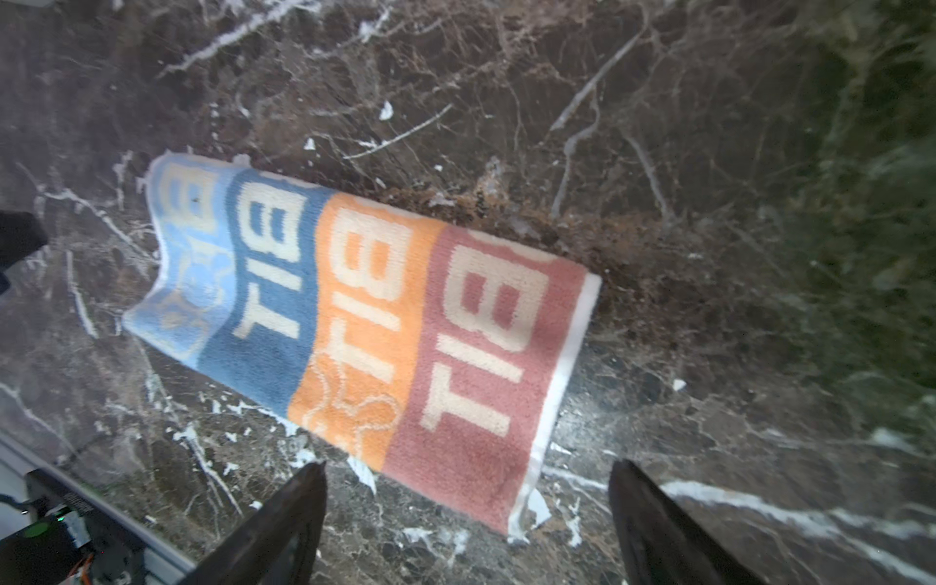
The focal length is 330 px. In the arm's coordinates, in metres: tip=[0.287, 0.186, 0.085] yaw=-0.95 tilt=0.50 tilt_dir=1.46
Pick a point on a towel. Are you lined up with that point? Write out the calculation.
Towel: at (398, 327)
Going straight down, the gripper lands at: (508, 396)
Error right in the image ≈ -0.055 m
Error up in the image ≈ 0.026 m
Image right, in the arm's axes = (cos(yaw), sin(yaw)) = (cos(-0.95), sin(-0.95)) = (0.582, -0.813)
Image up, in the arm's axes = (-sin(yaw), cos(yaw)) = (0.813, 0.582)
Move = error right × image right + error up × image up = -0.055 × (0.582, -0.813) + 0.026 × (0.813, 0.582) = (-0.011, 0.060) m
Target = tip + move = (0.287, 0.186) + (-0.011, 0.060) = (0.276, 0.246) m
Length of the move = √((-0.011)² + 0.060²) = 0.061 m
Lined up (within 0.02 m)? 0.061 ≥ 0.02, so no
